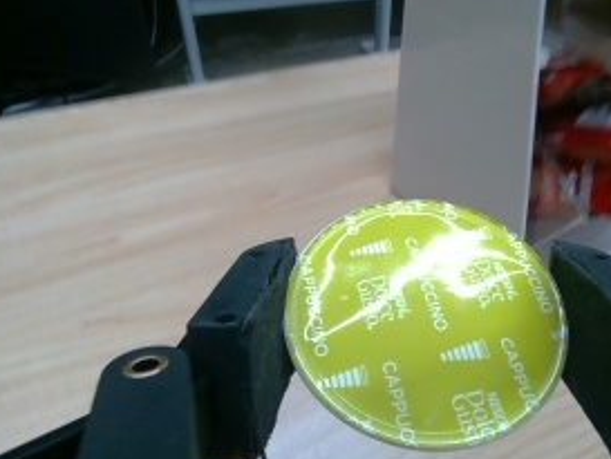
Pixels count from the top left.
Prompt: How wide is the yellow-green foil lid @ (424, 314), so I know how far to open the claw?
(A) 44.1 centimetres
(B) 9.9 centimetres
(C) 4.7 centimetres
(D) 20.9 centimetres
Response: (C) 4.7 centimetres

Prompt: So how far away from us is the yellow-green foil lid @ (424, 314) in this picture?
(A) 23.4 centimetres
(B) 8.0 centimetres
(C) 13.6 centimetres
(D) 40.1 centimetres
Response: (B) 8.0 centimetres

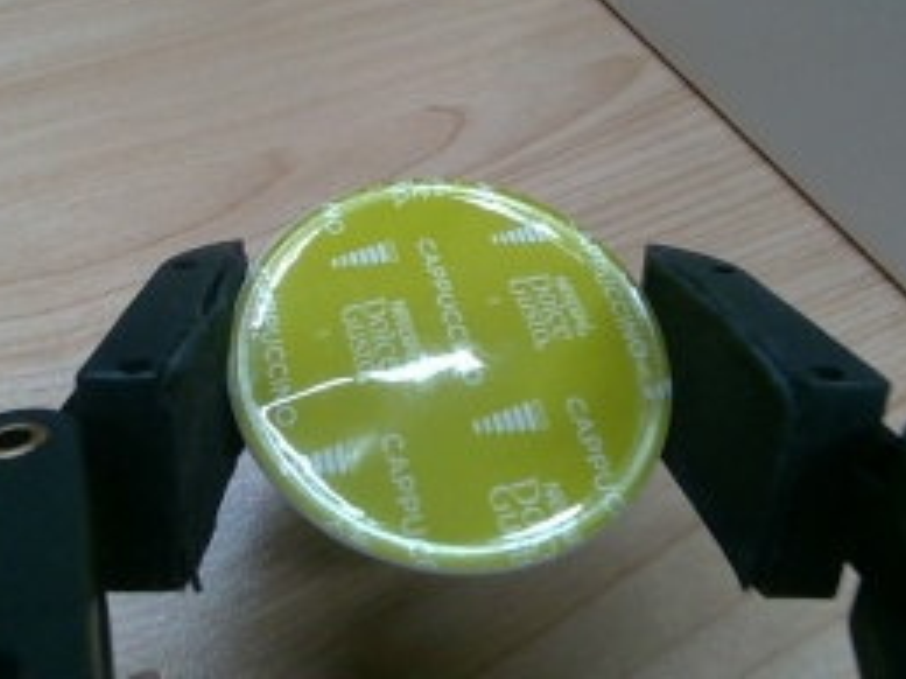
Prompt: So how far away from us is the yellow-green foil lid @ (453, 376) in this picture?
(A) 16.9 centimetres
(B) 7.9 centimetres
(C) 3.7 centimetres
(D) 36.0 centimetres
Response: (B) 7.9 centimetres

